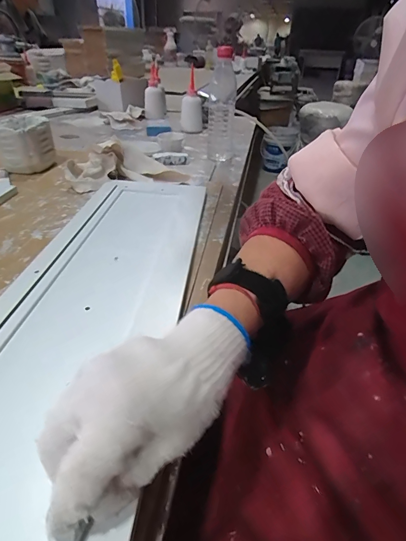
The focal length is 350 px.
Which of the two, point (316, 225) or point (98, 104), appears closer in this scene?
point (316, 225)

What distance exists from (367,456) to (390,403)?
0.04 meters

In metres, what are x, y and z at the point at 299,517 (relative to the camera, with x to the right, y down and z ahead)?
(0.076, 0.195, 0.278)

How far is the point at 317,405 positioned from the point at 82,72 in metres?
2.04

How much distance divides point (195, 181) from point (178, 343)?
503mm

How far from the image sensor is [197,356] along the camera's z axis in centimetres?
20.8

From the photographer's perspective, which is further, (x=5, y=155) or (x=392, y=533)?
(x=5, y=155)

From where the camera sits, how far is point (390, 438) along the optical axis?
253 mm

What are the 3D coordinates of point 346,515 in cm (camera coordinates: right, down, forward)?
(10.9, 18.7, 27.0)

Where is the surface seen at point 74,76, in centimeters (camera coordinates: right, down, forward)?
(-64.9, -97.8, 178.4)

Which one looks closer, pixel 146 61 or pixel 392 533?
pixel 392 533

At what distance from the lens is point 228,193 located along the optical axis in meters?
0.64

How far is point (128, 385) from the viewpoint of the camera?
183 mm

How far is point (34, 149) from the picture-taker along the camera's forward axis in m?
0.66

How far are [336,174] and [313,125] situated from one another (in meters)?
2.53

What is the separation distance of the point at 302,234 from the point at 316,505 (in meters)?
0.22

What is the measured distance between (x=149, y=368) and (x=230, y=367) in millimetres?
52

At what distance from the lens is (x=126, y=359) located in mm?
199

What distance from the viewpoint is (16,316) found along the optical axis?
32.6 centimetres

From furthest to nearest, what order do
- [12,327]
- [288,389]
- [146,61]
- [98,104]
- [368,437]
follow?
[146,61], [98,104], [288,389], [12,327], [368,437]

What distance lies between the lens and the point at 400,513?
0.791ft

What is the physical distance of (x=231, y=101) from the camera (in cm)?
76.7

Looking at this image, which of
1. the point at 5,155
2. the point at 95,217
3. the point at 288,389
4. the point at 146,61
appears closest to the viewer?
the point at 288,389
